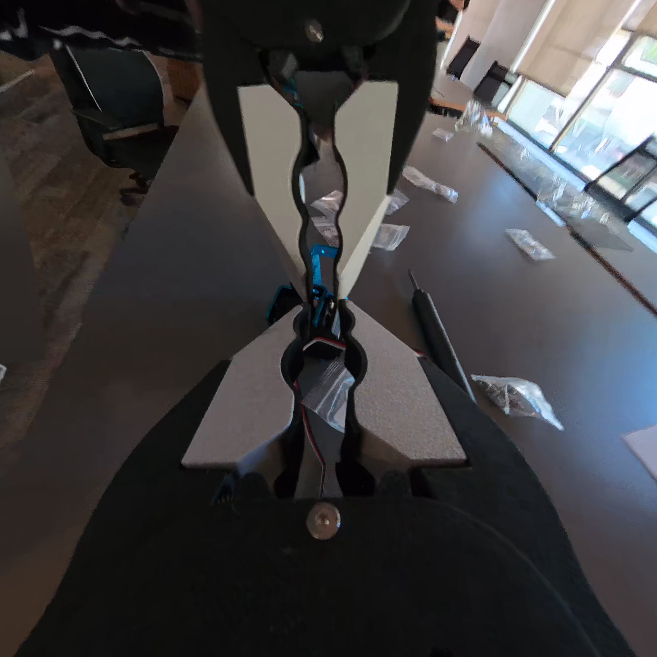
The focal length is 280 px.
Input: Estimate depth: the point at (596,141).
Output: 313.2 centimeters
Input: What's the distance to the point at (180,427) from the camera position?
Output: 7.2 centimeters
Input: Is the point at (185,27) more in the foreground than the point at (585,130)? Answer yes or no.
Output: yes
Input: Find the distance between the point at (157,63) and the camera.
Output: 327.1 centimeters
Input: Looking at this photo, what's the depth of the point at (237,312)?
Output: 21.2 centimeters
